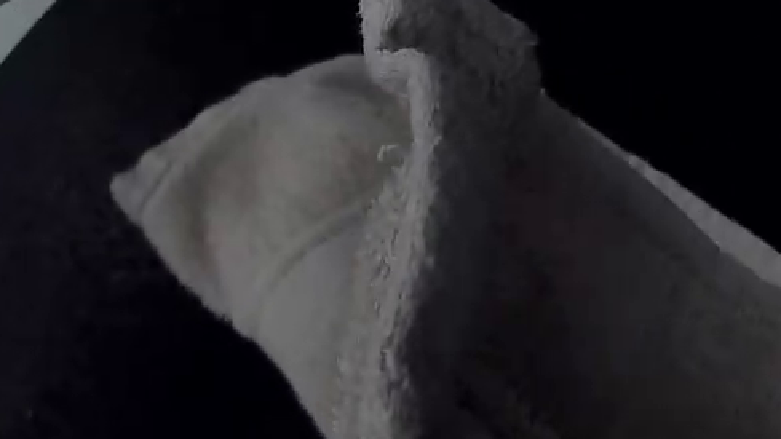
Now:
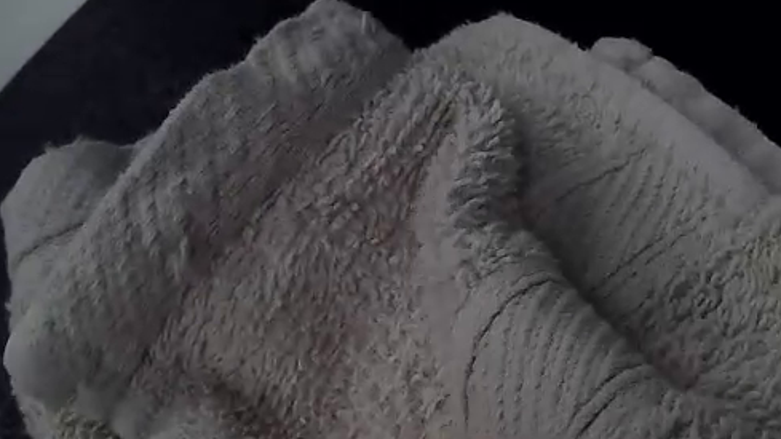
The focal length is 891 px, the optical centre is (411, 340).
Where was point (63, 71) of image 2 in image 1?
[49, 56]
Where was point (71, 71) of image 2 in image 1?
[57, 56]
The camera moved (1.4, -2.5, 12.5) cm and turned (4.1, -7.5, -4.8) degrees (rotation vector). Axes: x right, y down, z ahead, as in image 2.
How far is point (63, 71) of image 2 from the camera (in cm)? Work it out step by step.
Match in image 1: (49, 56)
Lens distortion: too large to triangulate
Depth by eye ≈ 30.3 cm
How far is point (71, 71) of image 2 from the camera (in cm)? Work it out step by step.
Match in image 1: (57, 56)
Lens distortion: too large to triangulate
Depth by eye ≈ 29.8 cm
